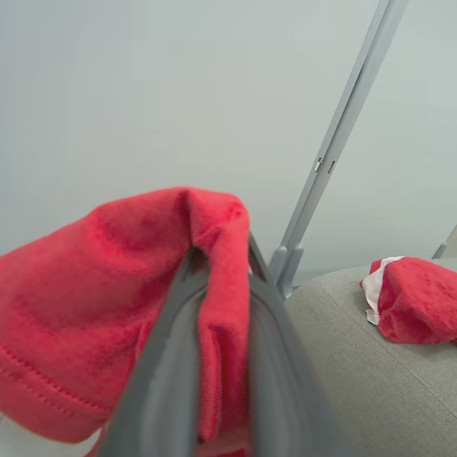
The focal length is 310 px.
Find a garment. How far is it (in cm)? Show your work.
Location: (423, 299)
Edge pixels: (421, 343), (433, 263)
Size in pixels = sqrt((433 - 421)^2 + (343 - 263)^2) = 81 px
Physical size: about 11.8 cm
Depth = focal length * physical size / size in pixels = 310 * 11.8 / 81 = 45.2 cm
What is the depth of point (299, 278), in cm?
97.0
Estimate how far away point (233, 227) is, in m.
0.089
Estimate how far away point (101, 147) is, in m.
0.506
